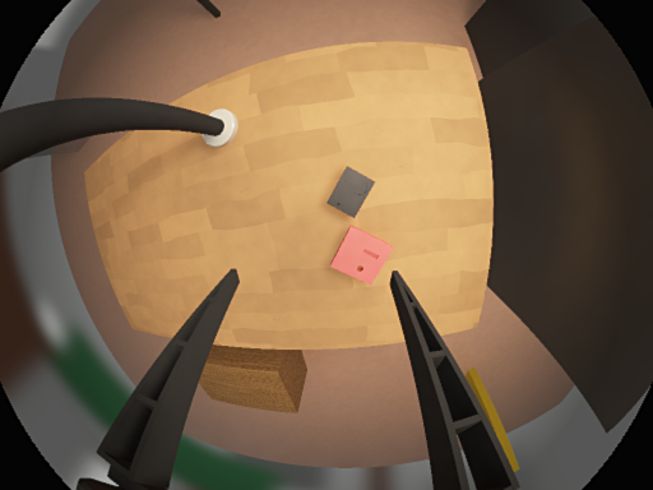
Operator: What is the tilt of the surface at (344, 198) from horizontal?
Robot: approx. 1°
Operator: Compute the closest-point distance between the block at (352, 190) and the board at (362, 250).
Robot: approx. 1.8 cm
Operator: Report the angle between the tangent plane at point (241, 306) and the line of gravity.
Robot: approx. 90°
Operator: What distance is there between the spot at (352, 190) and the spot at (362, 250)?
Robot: approx. 12.6 cm
